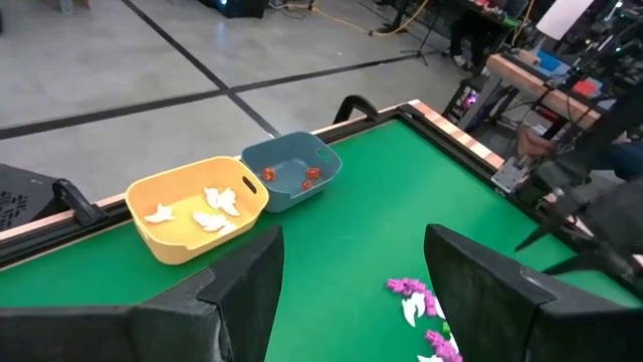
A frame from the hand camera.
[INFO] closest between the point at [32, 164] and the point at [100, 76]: The point at [32, 164].
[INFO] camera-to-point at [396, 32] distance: 13 feet.
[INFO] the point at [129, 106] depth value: 5 feet.
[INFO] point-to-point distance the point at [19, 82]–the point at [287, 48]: 6 feet.
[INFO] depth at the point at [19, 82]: 5 feet.
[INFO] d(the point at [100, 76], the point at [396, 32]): 11 feet.
